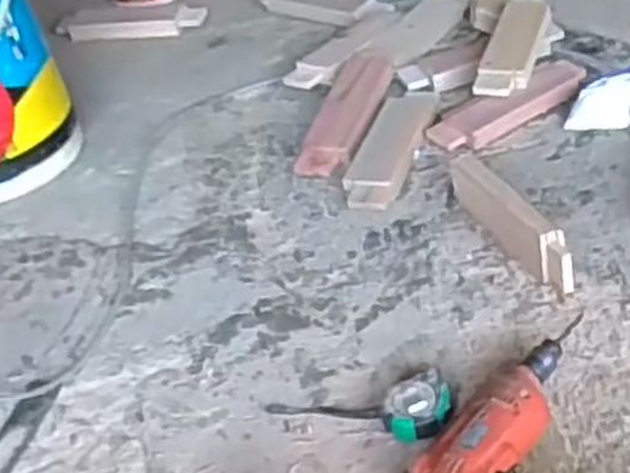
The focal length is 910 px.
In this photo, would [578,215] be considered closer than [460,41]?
Yes

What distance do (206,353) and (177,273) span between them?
16.4 centimetres

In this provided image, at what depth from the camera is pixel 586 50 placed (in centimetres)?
145.2

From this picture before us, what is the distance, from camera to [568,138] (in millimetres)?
1265

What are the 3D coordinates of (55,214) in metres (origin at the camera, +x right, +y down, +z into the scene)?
(-0.359, -0.028, 1.425)

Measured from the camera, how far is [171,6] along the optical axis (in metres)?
1.896

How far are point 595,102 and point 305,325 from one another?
549 mm

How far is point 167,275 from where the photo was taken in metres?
1.221

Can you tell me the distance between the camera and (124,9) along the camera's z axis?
191.9cm

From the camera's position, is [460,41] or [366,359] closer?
[366,359]

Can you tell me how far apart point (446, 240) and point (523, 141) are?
0.231m

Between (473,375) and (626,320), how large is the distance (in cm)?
18.6

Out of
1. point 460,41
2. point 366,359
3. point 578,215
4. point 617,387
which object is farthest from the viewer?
point 460,41

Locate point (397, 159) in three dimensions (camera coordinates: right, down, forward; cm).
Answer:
(12.2, -10.8, 129.2)

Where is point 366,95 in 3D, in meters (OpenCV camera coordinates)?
(0.085, -0.212, 1.405)

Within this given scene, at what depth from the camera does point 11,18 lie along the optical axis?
137.4 cm

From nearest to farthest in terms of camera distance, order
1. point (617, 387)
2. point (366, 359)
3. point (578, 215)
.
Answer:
1. point (617, 387)
2. point (366, 359)
3. point (578, 215)

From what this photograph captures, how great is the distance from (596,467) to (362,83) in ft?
2.533

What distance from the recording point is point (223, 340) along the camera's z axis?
1.099 m

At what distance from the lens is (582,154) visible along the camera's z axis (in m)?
1.229

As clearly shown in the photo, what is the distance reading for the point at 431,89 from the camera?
4.682 feet

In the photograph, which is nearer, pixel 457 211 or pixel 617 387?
pixel 617 387

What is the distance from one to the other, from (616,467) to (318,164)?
67.7cm
